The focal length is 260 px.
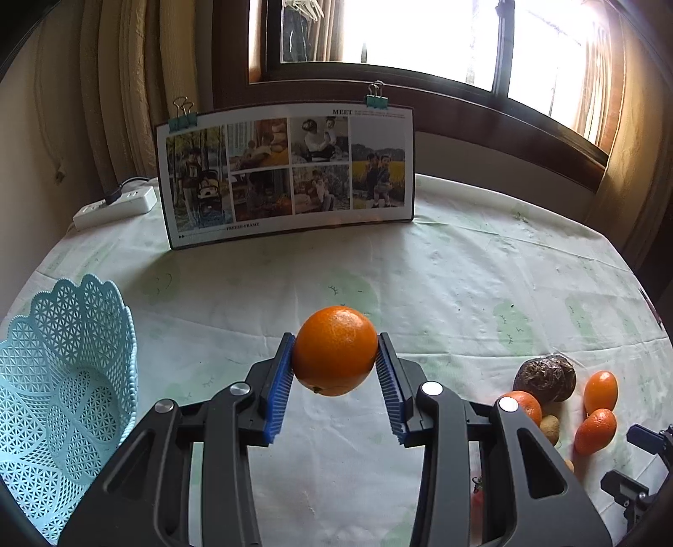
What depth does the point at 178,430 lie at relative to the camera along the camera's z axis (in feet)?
0.188

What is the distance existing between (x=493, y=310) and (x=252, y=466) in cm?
22.4

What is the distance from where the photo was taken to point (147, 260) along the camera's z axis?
0.239 meters

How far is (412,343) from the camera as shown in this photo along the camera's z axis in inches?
7.02

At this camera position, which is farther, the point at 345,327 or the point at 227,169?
the point at 227,169

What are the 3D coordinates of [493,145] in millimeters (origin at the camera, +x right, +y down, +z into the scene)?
(426, -350, 532)

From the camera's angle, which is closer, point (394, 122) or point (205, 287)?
point (205, 287)

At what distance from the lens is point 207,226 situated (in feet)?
0.834

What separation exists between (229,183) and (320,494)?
275mm

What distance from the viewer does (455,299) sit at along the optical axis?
0.211m

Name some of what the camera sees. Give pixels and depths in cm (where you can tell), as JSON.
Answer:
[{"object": "wood-framed window", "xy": [421, 46]}, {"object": "round table", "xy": [463, 269], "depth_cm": 24.1}, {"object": "family photo collage", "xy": [286, 173], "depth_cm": 25.3}]

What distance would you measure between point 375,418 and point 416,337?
71 millimetres

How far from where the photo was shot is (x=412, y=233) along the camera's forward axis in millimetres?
287

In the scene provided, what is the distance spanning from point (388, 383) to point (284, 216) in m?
0.224

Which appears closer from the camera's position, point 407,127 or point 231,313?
point 231,313

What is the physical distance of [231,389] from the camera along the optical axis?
73mm

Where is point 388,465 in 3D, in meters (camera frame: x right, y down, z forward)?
(0.031, 0.106, 0.114)

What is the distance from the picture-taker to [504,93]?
1.659 feet
